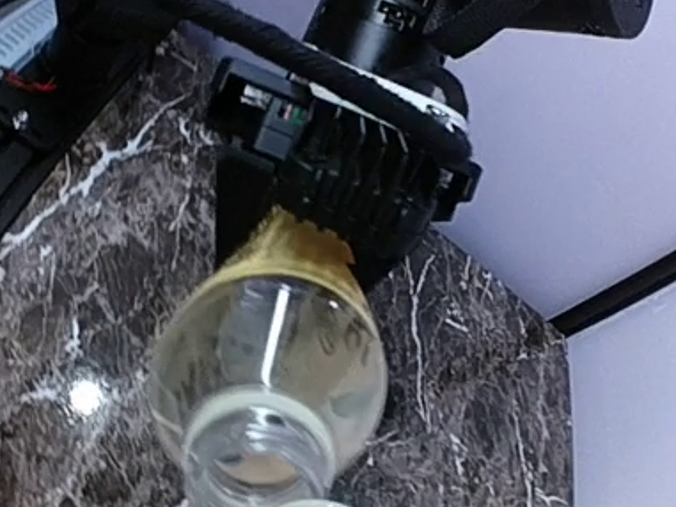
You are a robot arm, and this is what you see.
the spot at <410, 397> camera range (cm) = 59
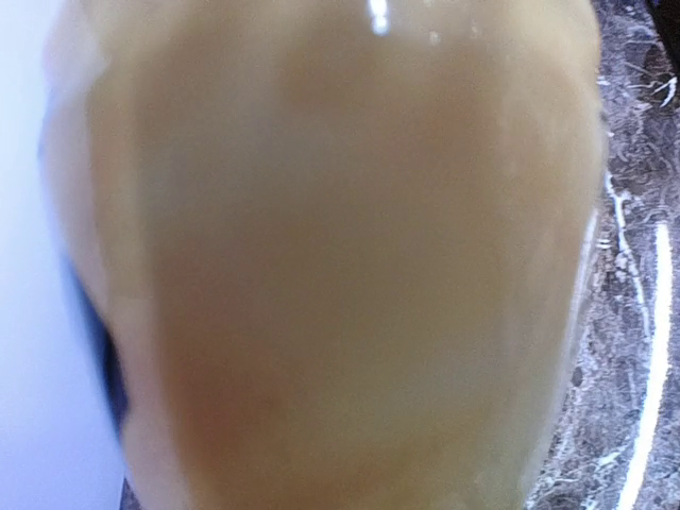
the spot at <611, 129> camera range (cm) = 29
